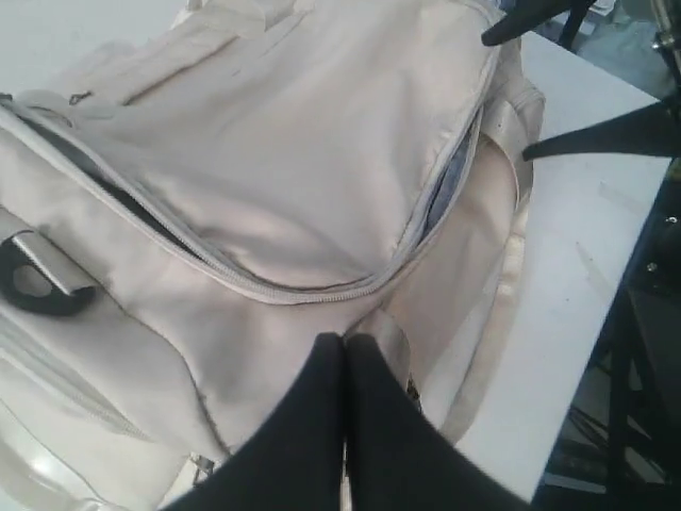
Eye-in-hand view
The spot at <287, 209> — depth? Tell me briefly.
Along the camera's viewing axis, the spot at <287, 209> is 28.8 centimeters out.
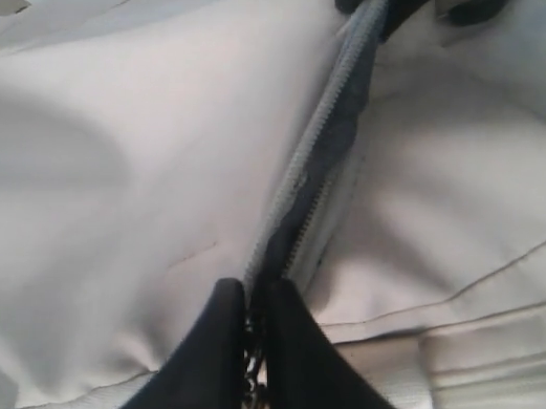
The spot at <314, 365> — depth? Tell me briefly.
Along the camera's viewing axis, the spot at <314, 365> is 8.3 centimeters out.
